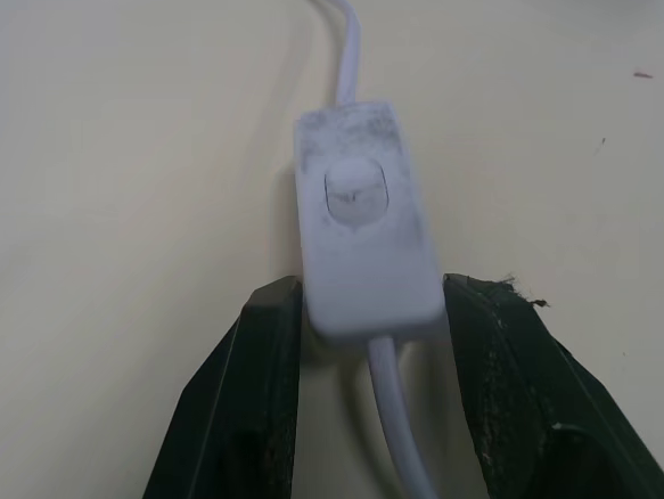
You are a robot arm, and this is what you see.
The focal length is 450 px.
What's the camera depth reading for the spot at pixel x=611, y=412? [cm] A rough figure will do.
6 cm.
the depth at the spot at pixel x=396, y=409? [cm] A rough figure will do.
8 cm.
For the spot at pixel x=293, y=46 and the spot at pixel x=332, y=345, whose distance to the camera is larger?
The spot at pixel x=293, y=46.
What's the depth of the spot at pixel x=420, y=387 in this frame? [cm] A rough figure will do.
9 cm.
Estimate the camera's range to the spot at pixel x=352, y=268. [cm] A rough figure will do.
9 cm.
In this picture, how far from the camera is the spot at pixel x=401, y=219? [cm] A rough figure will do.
9 cm.
